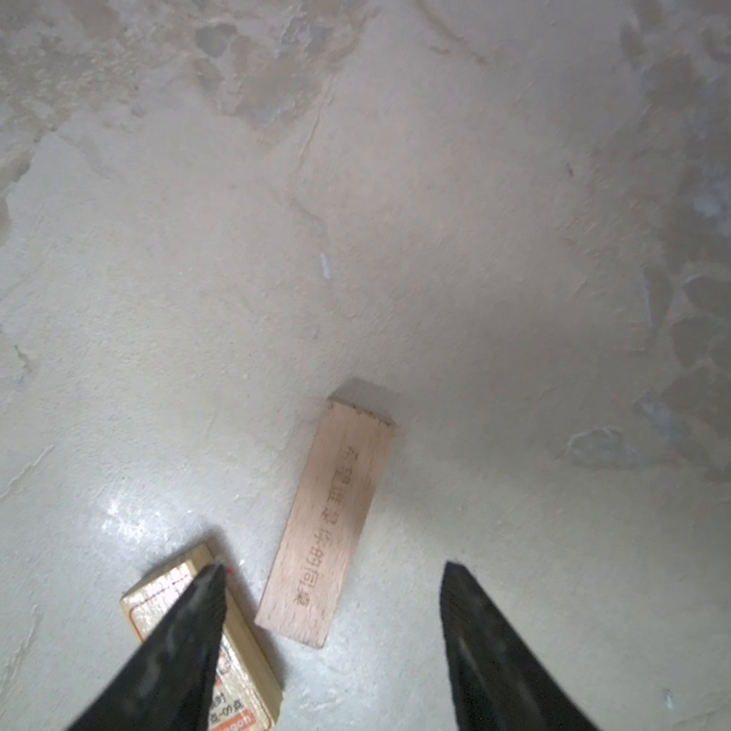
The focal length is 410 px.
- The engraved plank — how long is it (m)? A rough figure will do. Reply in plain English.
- Based on the photo, the length of the engraved plank is estimated at 0.08 m.
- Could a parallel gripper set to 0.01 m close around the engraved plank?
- no
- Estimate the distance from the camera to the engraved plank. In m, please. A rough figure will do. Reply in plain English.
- The engraved plank has a depth from the camera of 0.14 m.
